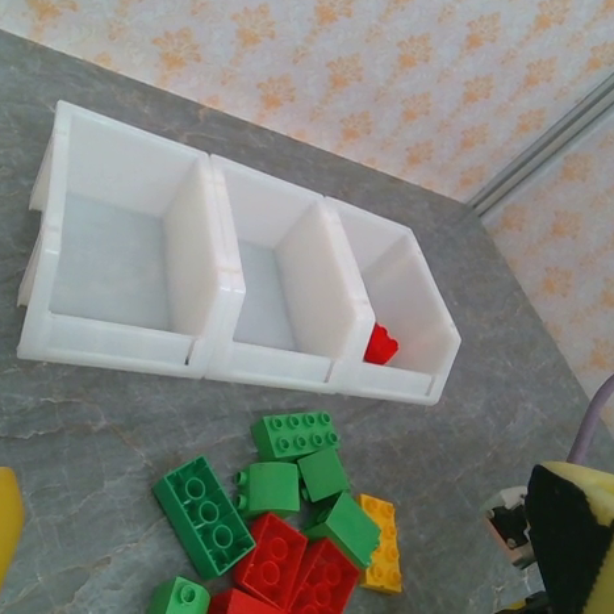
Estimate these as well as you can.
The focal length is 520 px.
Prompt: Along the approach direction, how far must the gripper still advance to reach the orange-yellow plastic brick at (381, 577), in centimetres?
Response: 16.9

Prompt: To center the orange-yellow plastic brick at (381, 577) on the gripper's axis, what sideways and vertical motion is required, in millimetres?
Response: right: 79 and down: 258

